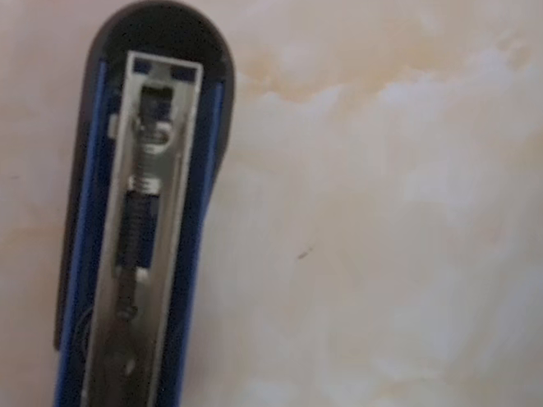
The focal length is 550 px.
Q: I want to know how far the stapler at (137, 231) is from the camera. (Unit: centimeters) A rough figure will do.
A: 9 cm.
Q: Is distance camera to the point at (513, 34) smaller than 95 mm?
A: No.
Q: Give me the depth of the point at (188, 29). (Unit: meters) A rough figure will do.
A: 0.10 m.
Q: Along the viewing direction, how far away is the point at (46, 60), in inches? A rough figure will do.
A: 5 in.
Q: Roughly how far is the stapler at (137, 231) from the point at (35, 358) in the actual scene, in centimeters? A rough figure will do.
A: 4 cm.
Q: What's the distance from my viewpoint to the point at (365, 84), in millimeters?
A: 139 mm.
